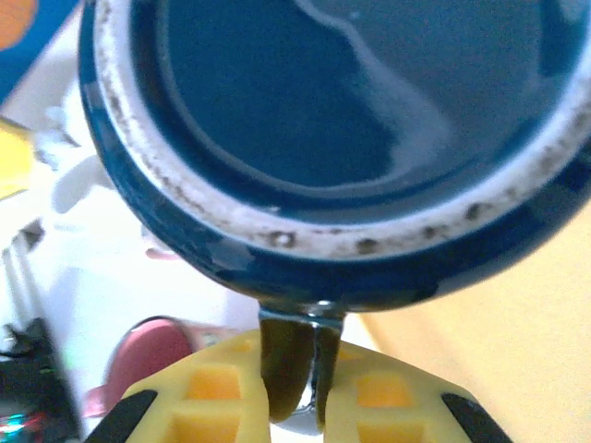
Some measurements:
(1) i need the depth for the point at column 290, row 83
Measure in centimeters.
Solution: 6.7 centimetres
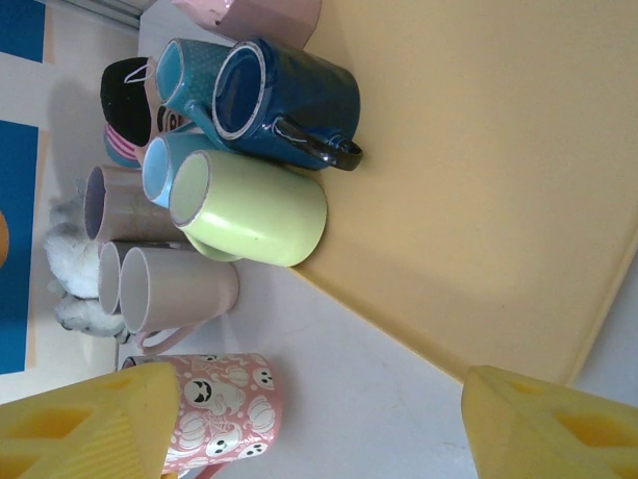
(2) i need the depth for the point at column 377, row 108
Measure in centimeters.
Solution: 30.7 centimetres
